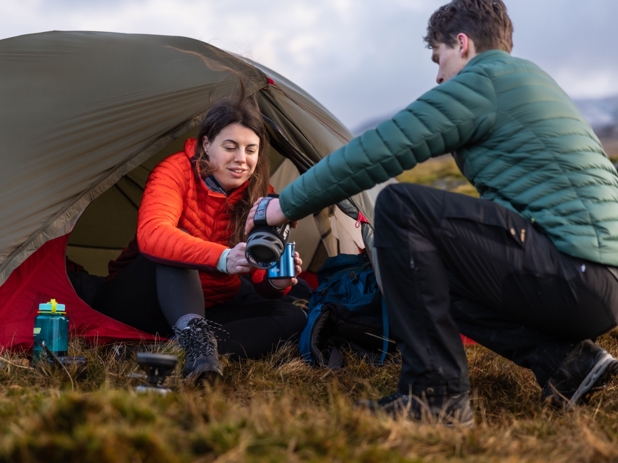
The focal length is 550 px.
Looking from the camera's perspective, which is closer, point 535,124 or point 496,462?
point 496,462

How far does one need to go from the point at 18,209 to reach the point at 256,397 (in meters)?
1.57

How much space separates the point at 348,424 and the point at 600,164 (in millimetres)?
1275

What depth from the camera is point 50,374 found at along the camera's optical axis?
2.19m

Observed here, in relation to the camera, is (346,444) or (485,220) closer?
(346,444)

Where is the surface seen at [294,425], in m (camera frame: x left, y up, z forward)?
(0.04, -0.49, 1.39)

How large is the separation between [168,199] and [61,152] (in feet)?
2.04

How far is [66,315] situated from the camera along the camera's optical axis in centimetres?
287

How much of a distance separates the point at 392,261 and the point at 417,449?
0.64 meters

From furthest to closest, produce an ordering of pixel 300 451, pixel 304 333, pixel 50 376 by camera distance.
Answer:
pixel 304 333 > pixel 50 376 > pixel 300 451

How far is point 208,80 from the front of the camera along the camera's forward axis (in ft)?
10.4

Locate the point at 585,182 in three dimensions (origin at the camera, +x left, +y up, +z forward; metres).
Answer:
(-0.94, 0.17, 1.89)

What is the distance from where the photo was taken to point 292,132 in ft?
11.2

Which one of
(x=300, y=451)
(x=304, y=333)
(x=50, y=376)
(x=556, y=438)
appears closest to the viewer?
(x=300, y=451)

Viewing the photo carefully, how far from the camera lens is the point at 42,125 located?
288 centimetres

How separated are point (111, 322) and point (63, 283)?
1.13 ft

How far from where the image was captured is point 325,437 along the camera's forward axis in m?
1.31

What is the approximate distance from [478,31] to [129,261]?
2262 millimetres

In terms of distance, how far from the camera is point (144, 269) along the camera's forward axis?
2.93 metres

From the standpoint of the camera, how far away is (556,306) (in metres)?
1.90

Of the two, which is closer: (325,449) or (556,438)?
(325,449)

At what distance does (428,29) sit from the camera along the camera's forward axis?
2284 mm

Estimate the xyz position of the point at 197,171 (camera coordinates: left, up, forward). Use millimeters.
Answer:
(605, 324, 2992)
